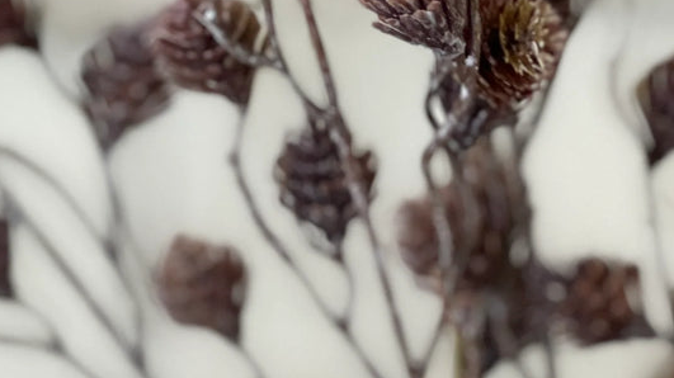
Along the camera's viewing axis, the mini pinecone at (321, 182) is 535 millimeters out.
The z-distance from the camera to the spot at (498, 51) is 474 millimeters.
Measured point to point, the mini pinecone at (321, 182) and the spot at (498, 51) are 71 millimeters apart.
